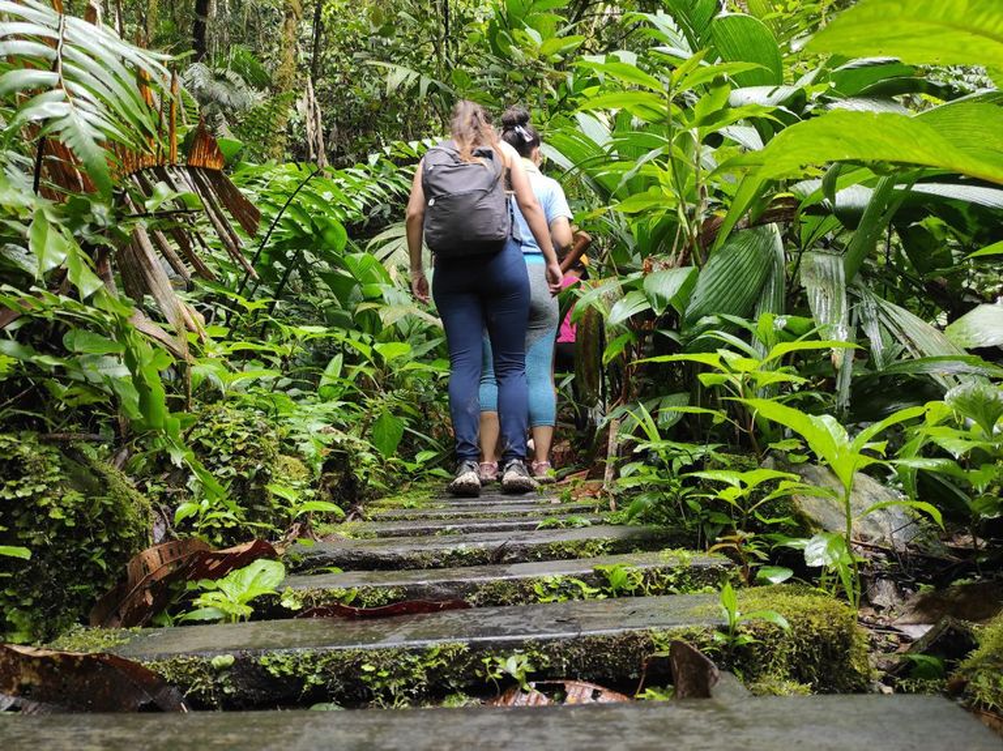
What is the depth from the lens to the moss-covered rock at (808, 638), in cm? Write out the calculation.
Edges: (741, 658), (870, 658)
Physical span across the line of sight ≈ 22.4 cm
Span in pixels = 870 − 741 = 129 px
Focal length ≈ 740 px
Distance = focal length × physical span / span in pixels = 740 × 22.4 / 129 = 128.5 cm
